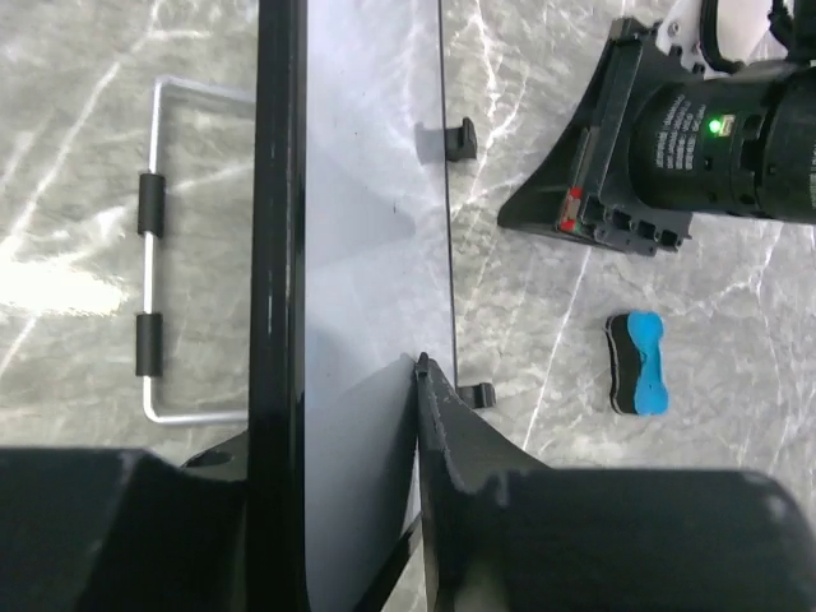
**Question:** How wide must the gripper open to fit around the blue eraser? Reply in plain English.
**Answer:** The span of the blue eraser from edge to edge is 3.4 centimetres.

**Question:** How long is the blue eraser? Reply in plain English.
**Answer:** The object referred to as the blue eraser is roughly 7.1 centimetres long.

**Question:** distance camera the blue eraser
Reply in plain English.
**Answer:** The blue eraser lies at roughly 33.9 centimetres from the camera.

